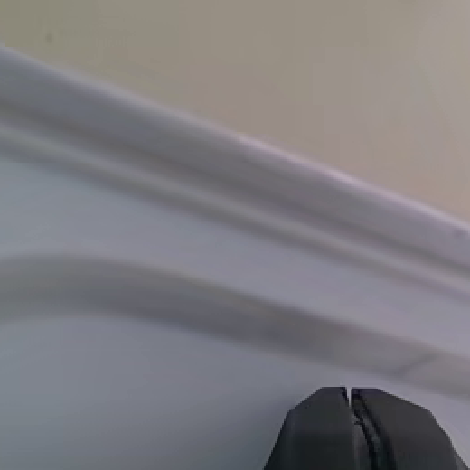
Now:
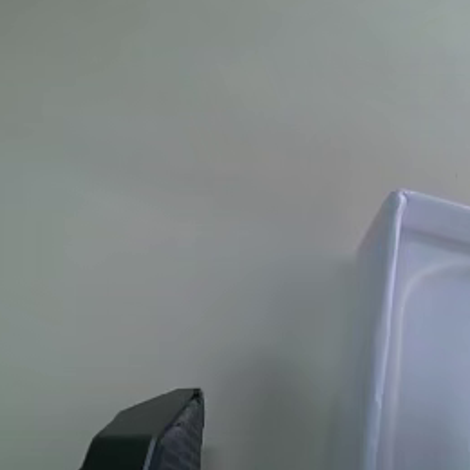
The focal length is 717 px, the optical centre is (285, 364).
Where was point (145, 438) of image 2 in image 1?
on the gripper
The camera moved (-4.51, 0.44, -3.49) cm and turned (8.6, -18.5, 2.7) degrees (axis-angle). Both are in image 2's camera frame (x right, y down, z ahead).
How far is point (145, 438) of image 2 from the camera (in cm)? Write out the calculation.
Match in image 1: it moves with the camera, so can't triangulate
Depth by eye ≈ 7.5 cm
